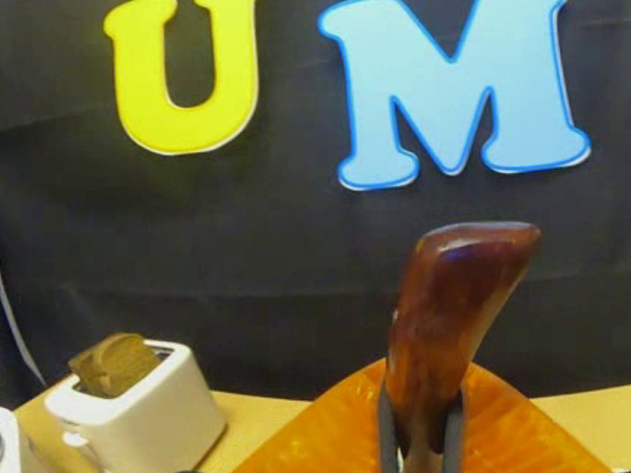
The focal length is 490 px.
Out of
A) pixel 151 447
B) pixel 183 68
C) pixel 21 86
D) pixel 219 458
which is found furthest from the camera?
pixel 21 86

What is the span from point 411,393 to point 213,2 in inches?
28.29

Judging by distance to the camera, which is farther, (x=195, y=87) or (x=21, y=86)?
(x=21, y=86)

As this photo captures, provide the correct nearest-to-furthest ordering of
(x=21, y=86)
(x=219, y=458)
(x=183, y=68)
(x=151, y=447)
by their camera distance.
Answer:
(x=151, y=447)
(x=219, y=458)
(x=183, y=68)
(x=21, y=86)

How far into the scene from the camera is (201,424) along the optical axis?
0.567 meters

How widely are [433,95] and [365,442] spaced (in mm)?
554

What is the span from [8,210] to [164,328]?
1.536 feet

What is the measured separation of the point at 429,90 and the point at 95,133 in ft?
1.893

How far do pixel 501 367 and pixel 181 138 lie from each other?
2.019ft

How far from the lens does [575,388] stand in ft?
1.971

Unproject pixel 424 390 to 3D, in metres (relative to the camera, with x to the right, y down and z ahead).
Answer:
(0.024, 0.043, 0.108)

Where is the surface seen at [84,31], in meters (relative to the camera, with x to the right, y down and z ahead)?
(-0.452, -0.394, 0.731)

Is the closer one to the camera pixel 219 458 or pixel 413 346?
pixel 413 346

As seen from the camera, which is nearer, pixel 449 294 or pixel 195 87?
pixel 449 294

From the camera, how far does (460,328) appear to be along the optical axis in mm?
98

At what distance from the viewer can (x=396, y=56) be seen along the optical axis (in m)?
0.575

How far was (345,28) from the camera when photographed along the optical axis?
1.930 feet

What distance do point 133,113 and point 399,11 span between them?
1.522 ft

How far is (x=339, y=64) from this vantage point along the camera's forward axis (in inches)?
23.75

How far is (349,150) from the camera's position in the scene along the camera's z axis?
2.057 feet

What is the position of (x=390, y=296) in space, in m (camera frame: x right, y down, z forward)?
(0.103, 0.097, 0.660)

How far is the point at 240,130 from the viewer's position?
0.672 meters

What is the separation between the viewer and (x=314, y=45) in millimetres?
609
